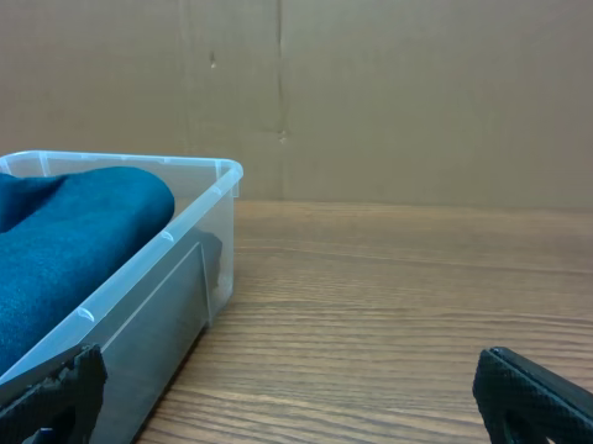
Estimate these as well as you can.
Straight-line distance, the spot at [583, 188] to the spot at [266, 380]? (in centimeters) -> Around 54.3 centimeters.
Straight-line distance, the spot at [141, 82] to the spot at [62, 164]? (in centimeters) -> Around 23.2 centimeters.
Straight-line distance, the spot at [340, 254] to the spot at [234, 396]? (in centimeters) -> Around 23.4 centimeters.
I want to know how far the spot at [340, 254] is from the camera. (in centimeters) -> It's roughly 49.6 centimeters from the lens.
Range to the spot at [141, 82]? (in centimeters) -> Depth: 60.3 centimeters.
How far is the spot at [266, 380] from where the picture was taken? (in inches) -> 12.7 inches or so.
